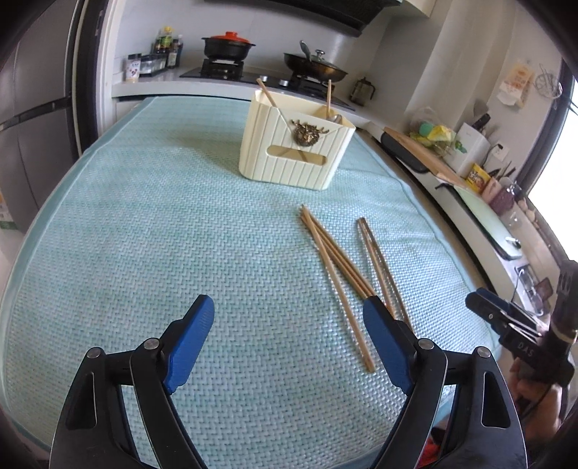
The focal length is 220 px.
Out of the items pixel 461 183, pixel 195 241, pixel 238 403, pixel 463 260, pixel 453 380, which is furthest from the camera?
pixel 461 183

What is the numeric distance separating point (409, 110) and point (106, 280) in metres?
1.230

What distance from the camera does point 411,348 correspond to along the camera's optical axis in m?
0.068

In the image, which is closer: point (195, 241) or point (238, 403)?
point (238, 403)

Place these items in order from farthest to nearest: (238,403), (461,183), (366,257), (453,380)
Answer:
(461,183)
(366,257)
(238,403)
(453,380)

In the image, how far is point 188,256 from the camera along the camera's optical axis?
21.9cm

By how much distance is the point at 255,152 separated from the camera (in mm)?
308

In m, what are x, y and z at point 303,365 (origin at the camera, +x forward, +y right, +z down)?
(0.175, 0.014, 0.112)

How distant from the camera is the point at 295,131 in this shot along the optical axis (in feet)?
0.946

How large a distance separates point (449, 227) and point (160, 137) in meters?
0.726

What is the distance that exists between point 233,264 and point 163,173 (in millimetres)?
201

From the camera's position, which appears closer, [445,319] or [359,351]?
[359,351]

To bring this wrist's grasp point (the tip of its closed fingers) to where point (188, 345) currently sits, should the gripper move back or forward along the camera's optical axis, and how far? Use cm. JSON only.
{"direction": "back", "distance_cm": 5.3}

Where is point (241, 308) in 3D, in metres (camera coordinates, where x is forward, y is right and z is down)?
(0.199, -0.043, 0.065)

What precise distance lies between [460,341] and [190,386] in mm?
352

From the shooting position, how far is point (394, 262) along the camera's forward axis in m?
0.310

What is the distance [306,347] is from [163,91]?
831 millimetres

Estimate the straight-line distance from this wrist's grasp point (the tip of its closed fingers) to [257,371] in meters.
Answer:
0.085

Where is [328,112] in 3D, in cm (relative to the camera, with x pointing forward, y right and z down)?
(36.7, 7.9, -23.9)

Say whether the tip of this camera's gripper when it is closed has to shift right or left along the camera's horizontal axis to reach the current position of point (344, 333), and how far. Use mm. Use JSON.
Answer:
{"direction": "right", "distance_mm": 59}

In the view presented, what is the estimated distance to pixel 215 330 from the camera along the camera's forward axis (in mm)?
177

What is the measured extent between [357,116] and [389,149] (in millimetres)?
214

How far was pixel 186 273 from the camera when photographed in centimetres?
20.5

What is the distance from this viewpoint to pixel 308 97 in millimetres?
742

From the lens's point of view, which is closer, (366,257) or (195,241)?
(195,241)

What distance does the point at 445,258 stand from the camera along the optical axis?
36.2cm

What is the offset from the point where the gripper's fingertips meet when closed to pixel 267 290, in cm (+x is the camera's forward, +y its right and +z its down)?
(9.1, -1.9, 1.8)
